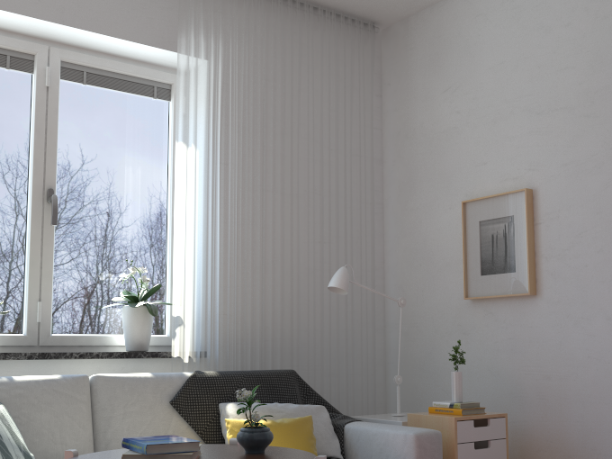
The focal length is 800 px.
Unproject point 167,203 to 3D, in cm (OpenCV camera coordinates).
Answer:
(-73, -13, 426)

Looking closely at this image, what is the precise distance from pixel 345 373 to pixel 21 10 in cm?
243

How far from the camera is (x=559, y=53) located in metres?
3.86

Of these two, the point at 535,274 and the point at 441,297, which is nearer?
the point at 535,274

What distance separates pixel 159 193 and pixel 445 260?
158cm

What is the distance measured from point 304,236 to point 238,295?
528 mm

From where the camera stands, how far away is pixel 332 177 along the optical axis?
178 inches

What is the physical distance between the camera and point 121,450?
2130 mm

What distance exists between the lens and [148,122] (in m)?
4.26

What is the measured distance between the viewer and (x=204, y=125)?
13.4 feet

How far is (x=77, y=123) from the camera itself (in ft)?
13.2

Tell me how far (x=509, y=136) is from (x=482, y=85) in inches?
14.1

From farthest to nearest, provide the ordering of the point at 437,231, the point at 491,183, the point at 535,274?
1. the point at 437,231
2. the point at 491,183
3. the point at 535,274

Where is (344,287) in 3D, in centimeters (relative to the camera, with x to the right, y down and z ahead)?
(19, 28, 387)

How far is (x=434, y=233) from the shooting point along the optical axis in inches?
175

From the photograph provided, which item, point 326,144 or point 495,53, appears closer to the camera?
point 495,53

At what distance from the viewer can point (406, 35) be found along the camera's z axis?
4787 millimetres

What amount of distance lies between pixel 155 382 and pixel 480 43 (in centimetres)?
245

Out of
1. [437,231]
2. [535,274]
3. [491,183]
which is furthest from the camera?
[437,231]

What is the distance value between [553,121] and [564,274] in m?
0.75

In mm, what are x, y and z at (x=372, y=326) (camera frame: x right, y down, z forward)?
(379, 554, 4541)

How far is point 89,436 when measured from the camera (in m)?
3.21
